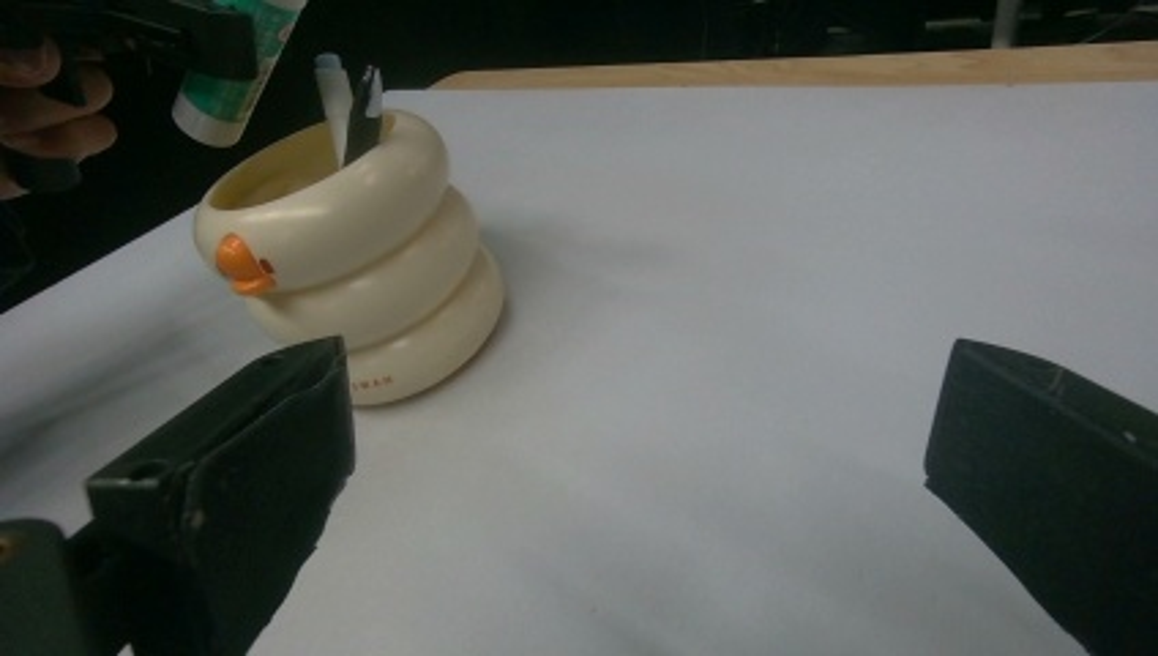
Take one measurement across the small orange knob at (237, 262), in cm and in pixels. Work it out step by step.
Real span ≈ 2.2 cm
Edges: (218, 243), (266, 291)
Apparent span = √((266 - 218)² + (291 - 243)²) = 68 px
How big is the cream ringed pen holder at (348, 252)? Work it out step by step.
Real span ≈ 9.2 cm
Edges: (253, 315), (468, 207)
Apparent span = √((468 - 253)² + (315 - 207)²) = 241 px
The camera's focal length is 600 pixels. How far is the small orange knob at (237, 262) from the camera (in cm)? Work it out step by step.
Distance from the camera = focal length × real span / apparent span = 600 × 2.2 / 68 = 19.4 cm
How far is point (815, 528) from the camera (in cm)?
16.7
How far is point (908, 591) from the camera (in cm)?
14.9
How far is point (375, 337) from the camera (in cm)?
22.7
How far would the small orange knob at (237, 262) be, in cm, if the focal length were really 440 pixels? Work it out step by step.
Distance from the camera = focal length × real span / apparent span = 440 × 2.2 / 68 = 14.2 cm
